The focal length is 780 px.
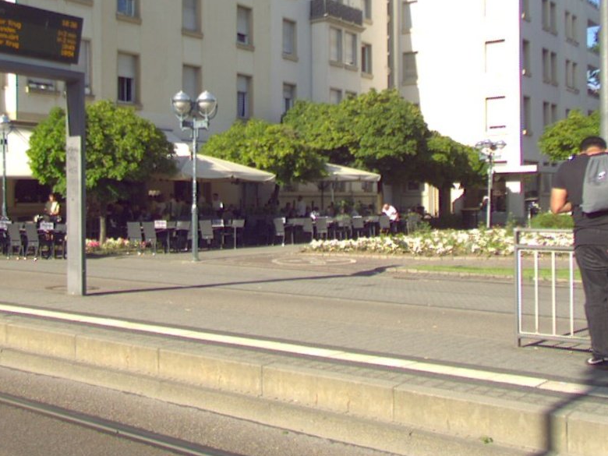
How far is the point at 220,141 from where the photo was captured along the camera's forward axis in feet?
96.0

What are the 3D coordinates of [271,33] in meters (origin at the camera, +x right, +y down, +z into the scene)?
(-1.67, -9.62, 39.34)

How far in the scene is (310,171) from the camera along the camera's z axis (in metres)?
28.9

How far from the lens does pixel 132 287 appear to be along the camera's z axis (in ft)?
37.9

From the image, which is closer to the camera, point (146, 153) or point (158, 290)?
point (158, 290)

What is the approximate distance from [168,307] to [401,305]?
2.94 m

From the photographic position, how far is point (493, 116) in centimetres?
4832

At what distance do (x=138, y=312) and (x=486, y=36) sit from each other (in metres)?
43.4

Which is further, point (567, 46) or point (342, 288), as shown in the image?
point (567, 46)

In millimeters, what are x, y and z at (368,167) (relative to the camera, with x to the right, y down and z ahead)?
(2835, -2646, 35811)

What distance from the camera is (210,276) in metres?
14.1

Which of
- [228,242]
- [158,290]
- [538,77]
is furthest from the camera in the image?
[538,77]

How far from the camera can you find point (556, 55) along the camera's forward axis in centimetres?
5320

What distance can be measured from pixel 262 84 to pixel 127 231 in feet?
52.0

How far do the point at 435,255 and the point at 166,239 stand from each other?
720 centimetres

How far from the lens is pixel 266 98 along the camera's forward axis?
39.0 metres

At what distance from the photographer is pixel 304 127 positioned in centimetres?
3670

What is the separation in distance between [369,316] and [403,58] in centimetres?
4465

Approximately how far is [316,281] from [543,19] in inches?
1710

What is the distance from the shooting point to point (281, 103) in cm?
4013

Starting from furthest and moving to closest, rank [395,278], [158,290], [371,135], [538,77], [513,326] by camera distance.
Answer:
1. [538,77]
2. [371,135]
3. [395,278]
4. [158,290]
5. [513,326]

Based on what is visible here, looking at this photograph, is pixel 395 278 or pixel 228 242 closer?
pixel 395 278

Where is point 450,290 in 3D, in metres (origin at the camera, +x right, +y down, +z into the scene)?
(2.21, 0.93, 12.51)
